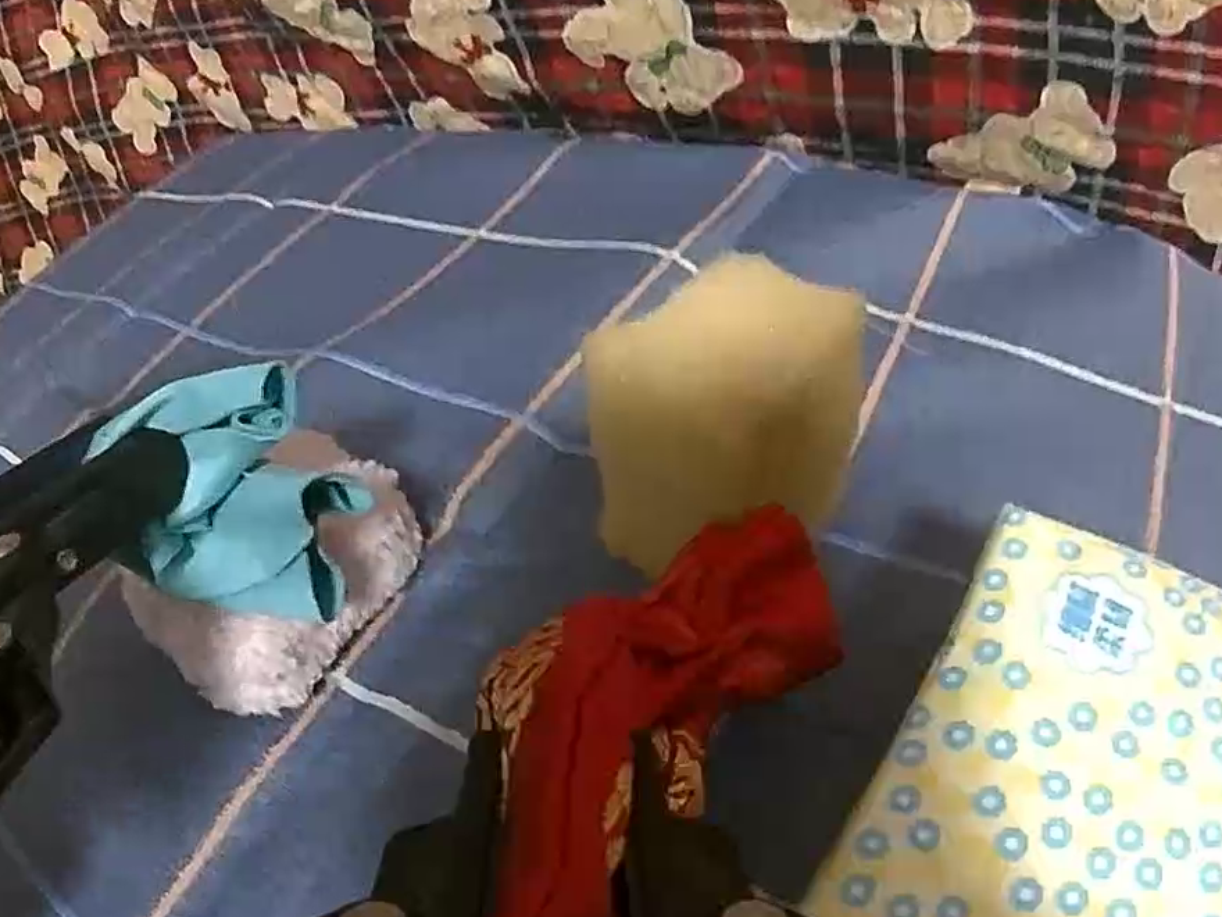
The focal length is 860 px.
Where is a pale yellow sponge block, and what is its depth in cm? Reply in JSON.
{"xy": [721, 403], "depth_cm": 15.4}
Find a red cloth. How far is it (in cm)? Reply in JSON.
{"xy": [736, 623], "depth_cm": 14.4}
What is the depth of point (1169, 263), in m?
0.24
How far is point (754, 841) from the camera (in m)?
0.16
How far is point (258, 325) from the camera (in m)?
0.32
